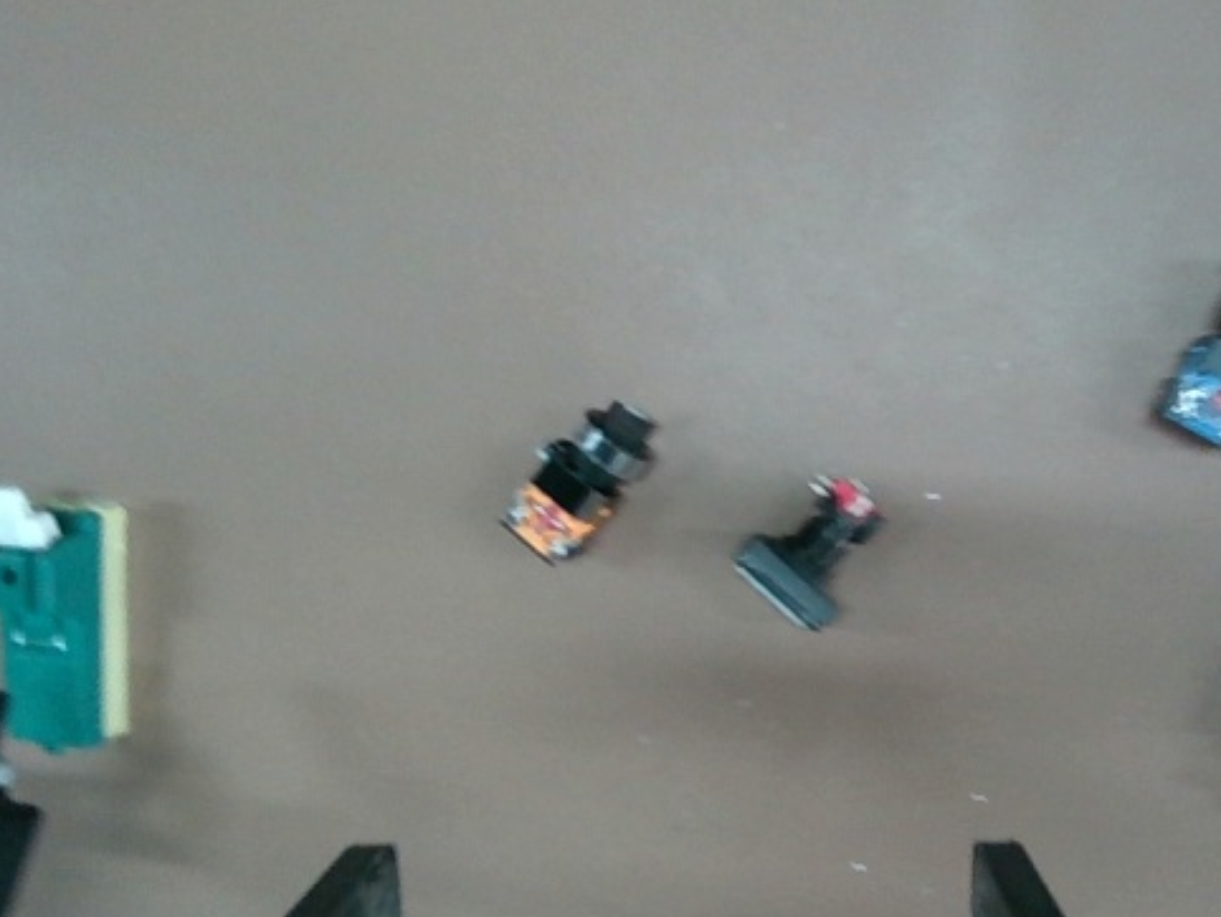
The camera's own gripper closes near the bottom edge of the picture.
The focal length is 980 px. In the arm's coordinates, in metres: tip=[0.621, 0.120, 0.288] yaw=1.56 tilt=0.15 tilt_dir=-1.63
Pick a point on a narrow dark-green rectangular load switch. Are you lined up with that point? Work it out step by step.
Narrow dark-green rectangular load switch: at (49, 566)
Spot straight below the gripper: (810, 589)
Error right in the image: about -0.354 m
Error up in the image: about 0.012 m
Image right, in the arm's axes = (cos(yaw), sin(yaw)) = (cos(1.56), sin(1.56)) = (0.011, 1.000)
Image up, in the arm's axes = (-sin(yaw), cos(yaw)) = (-1.000, 0.011)
Move = error right * image right + error up * image up = -0.354 * (0.011, 1.000) + 0.012 * (-1.000, 0.011) = (-0.016, -0.354) m
Goal = tip + move = (0.621, 0.120) + (-0.016, -0.354) = (0.605, -0.234) m
Length of the move = sqrt((-0.016)^2 + (-0.354)^2) = 0.354 m
Lined up (within 0.02 m)? 0.354 >= 0.02, so no
